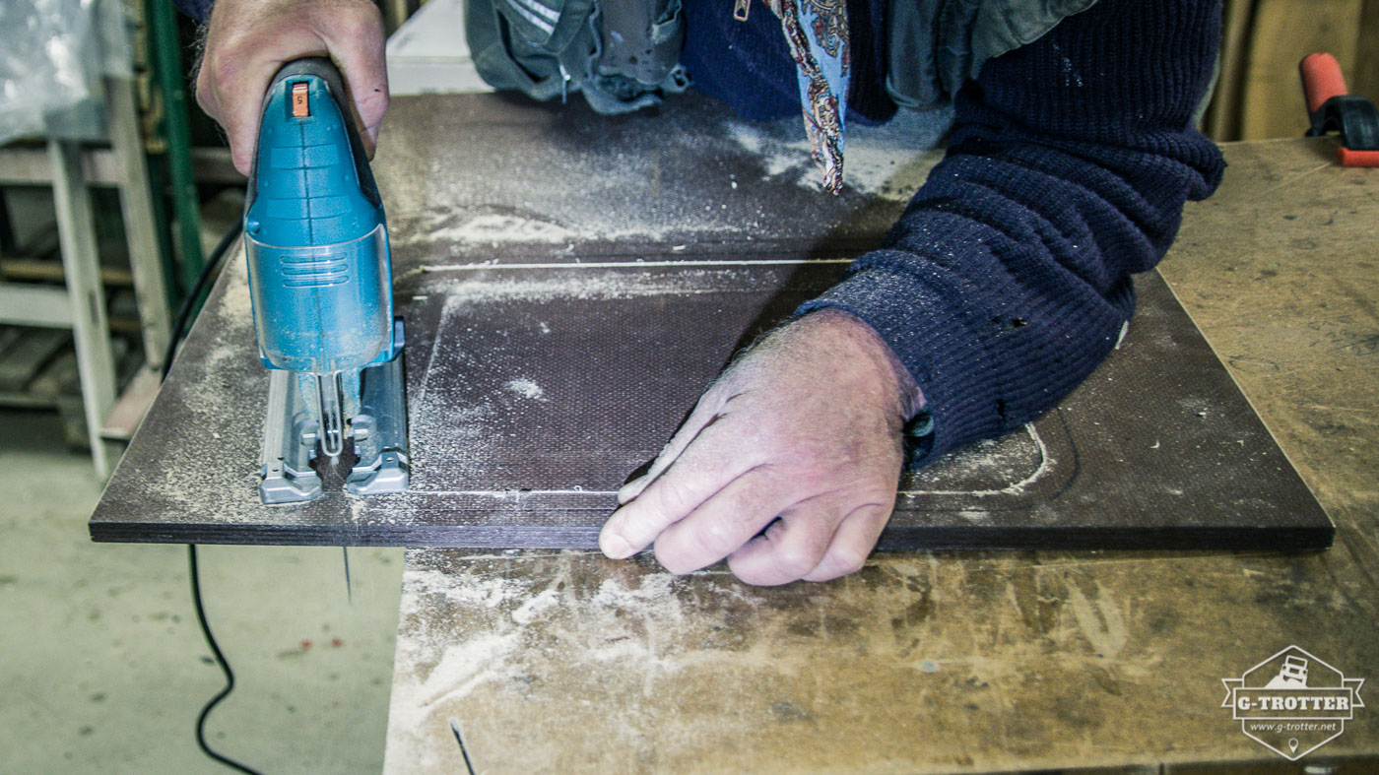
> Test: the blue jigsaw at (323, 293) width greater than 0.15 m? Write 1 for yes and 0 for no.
0
